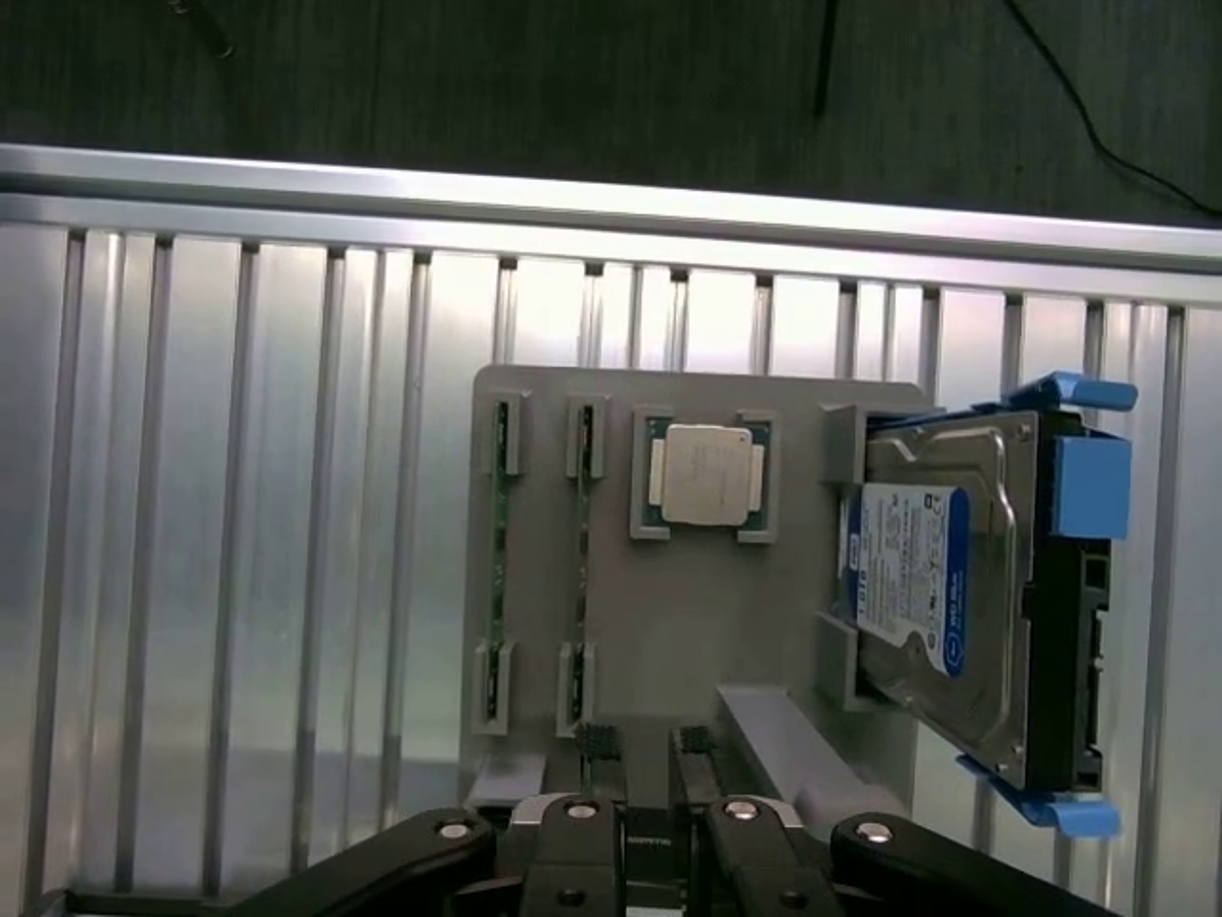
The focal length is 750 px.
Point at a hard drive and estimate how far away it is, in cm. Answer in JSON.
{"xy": [974, 587], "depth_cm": 22.0}
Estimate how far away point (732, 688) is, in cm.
34.1
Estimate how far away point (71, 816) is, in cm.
34.1
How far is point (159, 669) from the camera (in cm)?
34.2
